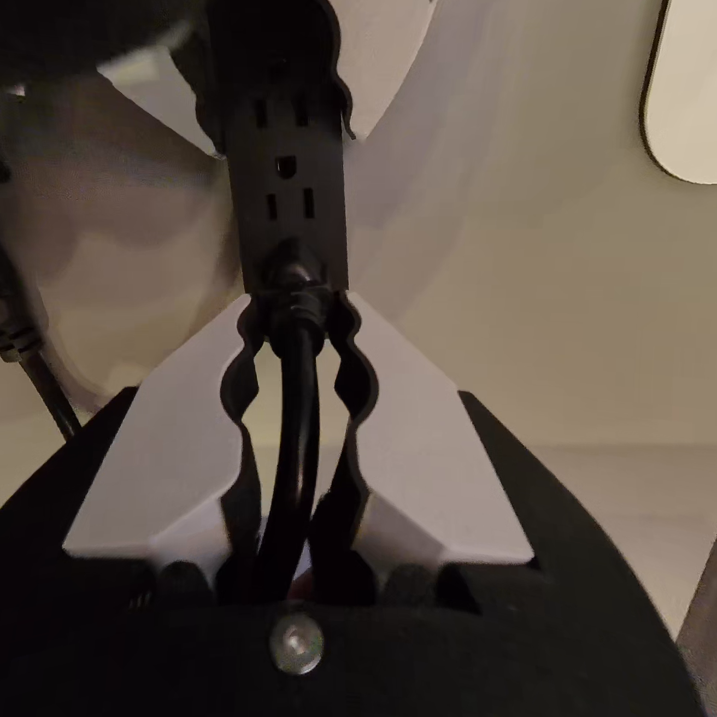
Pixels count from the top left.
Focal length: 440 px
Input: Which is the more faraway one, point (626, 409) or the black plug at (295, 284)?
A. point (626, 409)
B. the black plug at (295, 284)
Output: A.
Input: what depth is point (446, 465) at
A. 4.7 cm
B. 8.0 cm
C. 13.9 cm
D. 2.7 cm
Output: B.
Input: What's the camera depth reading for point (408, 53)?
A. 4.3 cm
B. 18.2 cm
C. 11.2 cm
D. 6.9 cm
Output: C.
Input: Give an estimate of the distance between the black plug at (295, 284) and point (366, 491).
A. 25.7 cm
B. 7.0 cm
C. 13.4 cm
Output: B.
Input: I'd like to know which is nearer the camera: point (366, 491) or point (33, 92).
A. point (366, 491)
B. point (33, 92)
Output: A.
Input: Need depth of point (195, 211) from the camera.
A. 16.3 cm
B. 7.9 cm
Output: A.
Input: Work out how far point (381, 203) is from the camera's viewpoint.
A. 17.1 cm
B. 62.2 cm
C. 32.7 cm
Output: A.
